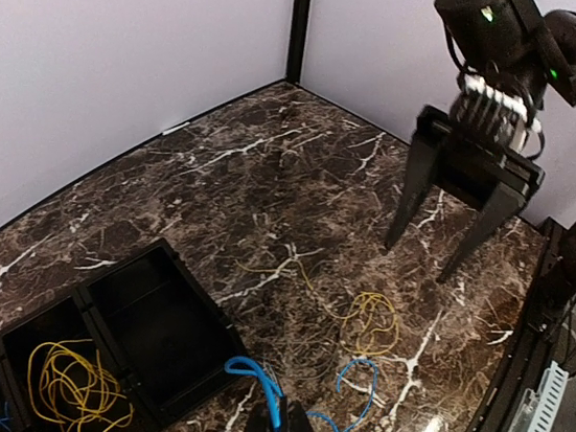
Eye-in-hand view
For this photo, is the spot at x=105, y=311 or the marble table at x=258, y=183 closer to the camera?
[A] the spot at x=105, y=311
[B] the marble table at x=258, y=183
A
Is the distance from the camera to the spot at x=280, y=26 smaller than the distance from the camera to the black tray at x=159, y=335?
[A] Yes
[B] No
B
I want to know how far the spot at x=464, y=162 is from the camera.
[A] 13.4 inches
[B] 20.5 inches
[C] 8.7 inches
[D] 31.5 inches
C
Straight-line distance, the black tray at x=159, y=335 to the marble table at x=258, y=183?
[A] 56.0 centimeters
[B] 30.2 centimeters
B
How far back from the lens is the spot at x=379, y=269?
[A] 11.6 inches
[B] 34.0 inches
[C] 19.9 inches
C
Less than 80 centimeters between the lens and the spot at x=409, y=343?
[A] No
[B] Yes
B
